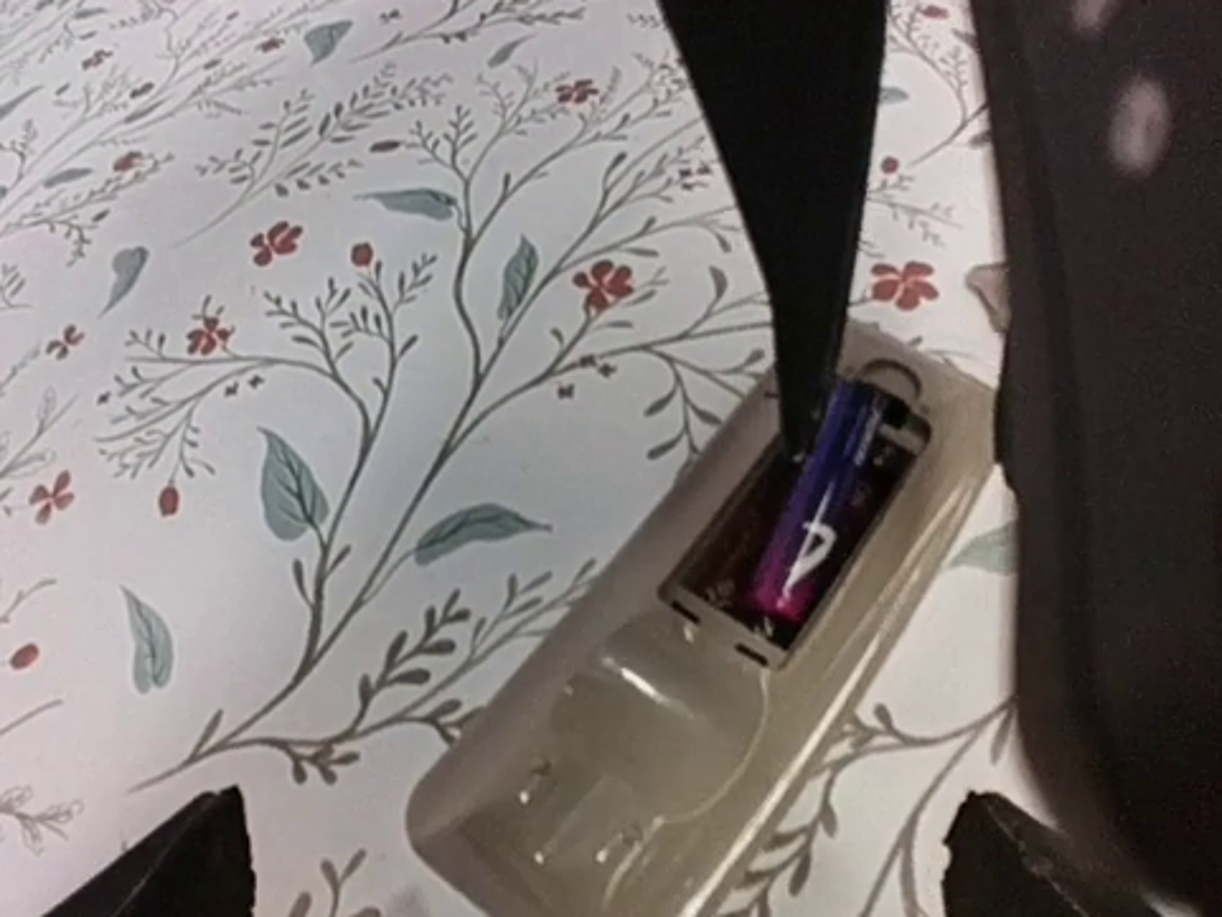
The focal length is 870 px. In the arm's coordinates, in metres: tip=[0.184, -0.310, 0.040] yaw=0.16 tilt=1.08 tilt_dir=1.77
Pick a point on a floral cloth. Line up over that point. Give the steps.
Floral cloth: pixel (278, 293)
Spot straight below the gripper: (609, 861)
Error right in the picture ≈ -0.088 m
Error up in the picture ≈ 0.138 m
Picture right, in the arm's axes = (cos(yaw), sin(yaw)) = (cos(0.16), sin(0.16)) = (0.987, 0.159)
Picture up, in the arm's axes = (-sin(yaw), cos(yaw)) = (-0.159, 0.987)
Move = error right × picture right + error up × picture up = -0.088 × (0.987, 0.159) + 0.138 × (-0.159, 0.987) = (-0.109, 0.122) m
Goal = tip + move = (0.184, -0.310) + (-0.109, 0.122) = (0.075, -0.188) m
Length of the move = √((-0.109)² + 0.122²) = 0.164 m
Lined up to begin with (within 0.02 m)? 0.164 ≥ 0.02, so no
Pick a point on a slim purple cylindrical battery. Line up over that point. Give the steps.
Slim purple cylindrical battery: pixel (791, 577)
Spot straight below the gripper: (609, 861)
Error right in the picture ≈ 0.029 m
Error up in the picture ≈ 0.044 m
Picture right, in the arm's axes = (cos(yaw), sin(yaw)) = (cos(0.16), sin(0.16)) = (0.987, 0.159)
Picture up, in the arm's axes = (-sin(yaw), cos(yaw)) = (-0.159, 0.987)
Move = error right × picture right + error up × picture up = 0.029 × (0.987, 0.159) + 0.044 × (-0.159, 0.987) = (0.022, 0.048) m
Goal = tip + move = (0.184, -0.310) + (0.022, 0.048) = (0.206, -0.262) m
Length of the move = √(0.022² + 0.048²) = 0.053 m
Lined up to begin with (within 0.02 m)? 0.053 ≥ 0.02, so no
